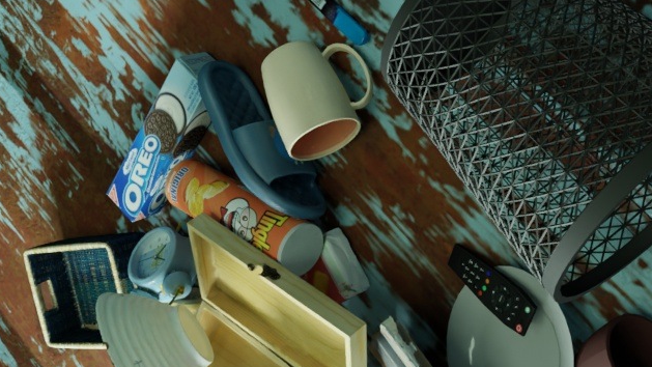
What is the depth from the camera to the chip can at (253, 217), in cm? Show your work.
Edge pixels: (168, 174), (320, 256)
True size parallel to the image plane ~ 19.5 cm
Apparent size = sqrt((320 - 168)**2 + (256 - 174)**2) = 173 px
Focal length ~ 950 px
Distance = focal length * true size / apparent size = 950 * 19.5 / 173 = 107.1 cm
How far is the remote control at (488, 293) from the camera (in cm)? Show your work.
Edge pixels: (452, 249), (530, 323)
True size parallel to the image plane ~ 10.6 cm
Apparent size = sqrt((530 - 452)**2 + (323 - 249)**2) = 108 px
Distance = focal length * true size / apparent size = 950 * 10.6 / 108 = 93.2 cm
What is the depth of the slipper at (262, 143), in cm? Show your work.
Edge pixels: (202, 65), (316, 220)
True size parallel to the image plane ~ 20.8 cm
Apparent size = sqrt((316 - 202)**2 + (220 - 65)**2) = 192 px
Distance = focal length * true size / apparent size = 950 * 20.8 / 192 = 102.9 cm
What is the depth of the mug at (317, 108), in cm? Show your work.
Edge pixels: (306, 41), (306, 161)
True size parallel to the image plane ~ 12.4 cm
Apparent size = 161 - 41 = 120 px
Distance = focal length * true size / apparent size = 950 * 12.4 / 120 = 98.2 cm
